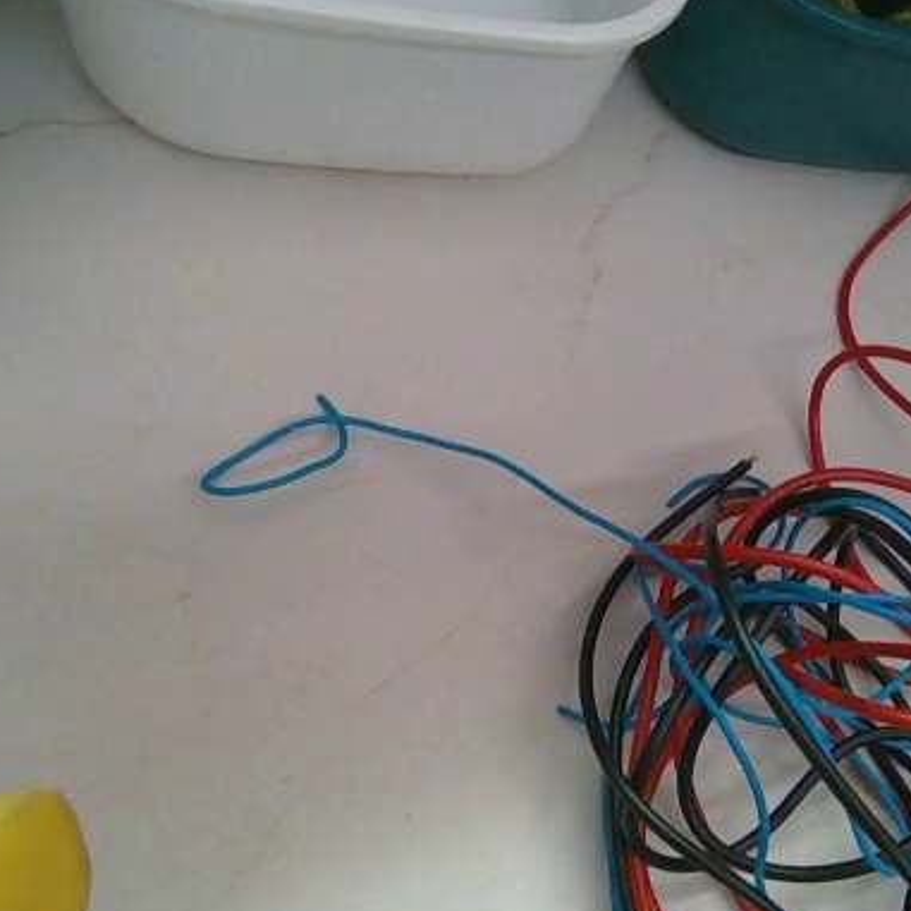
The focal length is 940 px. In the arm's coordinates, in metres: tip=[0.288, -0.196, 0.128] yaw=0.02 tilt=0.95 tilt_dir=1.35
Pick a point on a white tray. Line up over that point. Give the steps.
White tray: at (371, 34)
Where the gripper would land: (378, 895)
Offset right in the image: about -0.023 m
Offset up in the image: about 0.165 m
Image right, in the arm's axes = (cos(yaw), sin(yaw)) = (cos(0.02), sin(0.02)) = (1.000, 0.020)
Image up, in the arm's axes = (-sin(yaw), cos(yaw)) = (-0.020, 1.000)
Move = offset right * image right + offset up * image up = -0.023 * (1.000, 0.020) + 0.165 * (-0.020, 1.000) = (-0.026, 0.165) m
Goal = tip + move = (0.288, -0.196) + (-0.026, 0.165) = (0.262, -0.031) m
Length of the move = sqrt((-0.026)^2 + 0.165^2) = 0.167 m
Lined up to begin with (within 0.02 m)? 0.167 >= 0.02, so no
